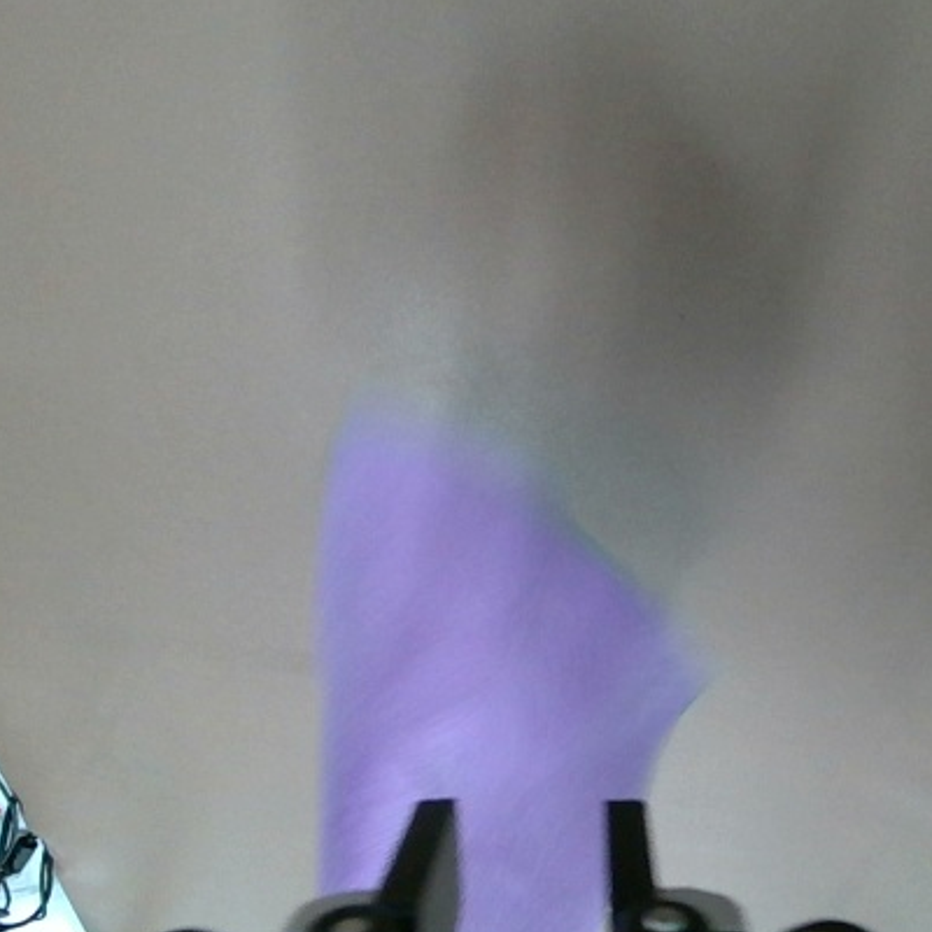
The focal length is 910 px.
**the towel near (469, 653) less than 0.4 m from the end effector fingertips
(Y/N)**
Y

